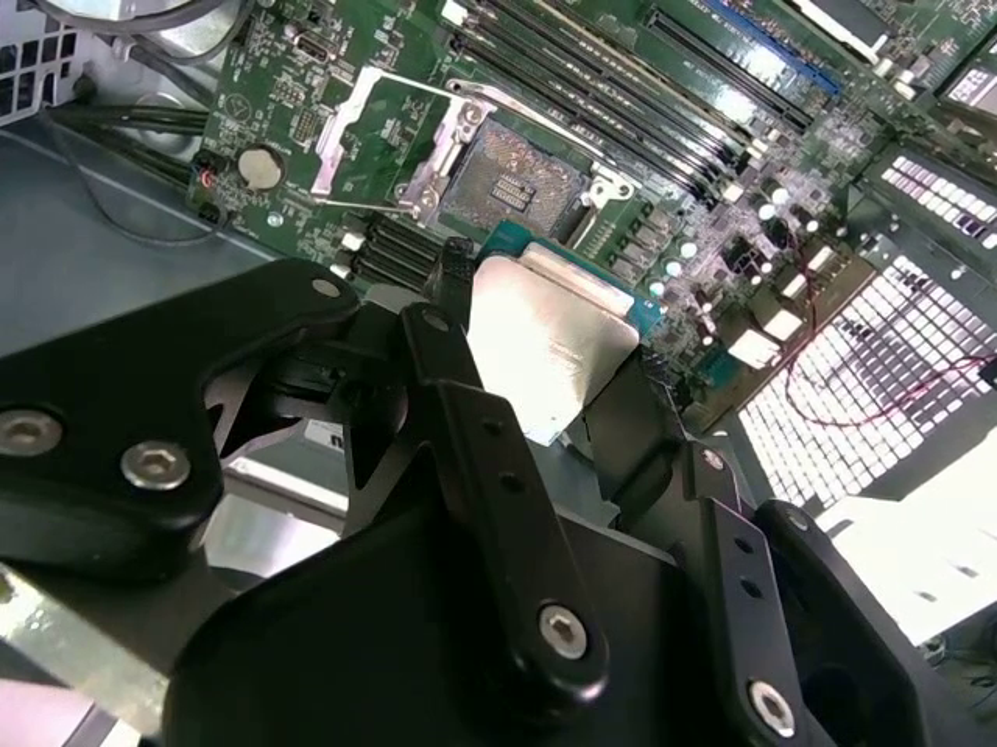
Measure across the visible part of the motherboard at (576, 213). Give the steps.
Physical size ≈ 32.6 cm
Edge pixels: (200, 213), (848, 213)
Apparent size = 848 - 200 = 648 px
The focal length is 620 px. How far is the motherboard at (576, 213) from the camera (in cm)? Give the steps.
Depth = focal length × physical size / apparent size = 620 × 32.6 / 648 = 31.2 cm
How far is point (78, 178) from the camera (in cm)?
28.9
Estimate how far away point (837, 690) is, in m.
0.089
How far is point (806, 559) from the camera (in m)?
0.102
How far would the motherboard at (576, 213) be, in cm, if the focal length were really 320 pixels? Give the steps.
Depth = focal length × physical size / apparent size = 320 × 32.6 / 648 = 16.1 cm
